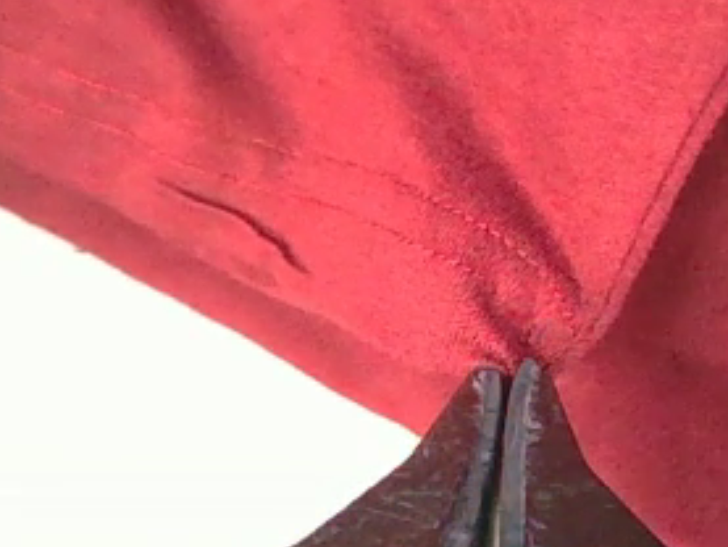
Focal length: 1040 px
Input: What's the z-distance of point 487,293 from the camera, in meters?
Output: About 0.159 meters
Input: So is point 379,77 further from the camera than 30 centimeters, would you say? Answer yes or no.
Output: No
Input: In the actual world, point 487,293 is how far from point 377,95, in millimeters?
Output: About 38 millimeters
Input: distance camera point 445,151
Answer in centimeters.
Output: About 16.5 centimeters
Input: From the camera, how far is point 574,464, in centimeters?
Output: About 10.6 centimeters
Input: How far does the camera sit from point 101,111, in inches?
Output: About 7.5 inches
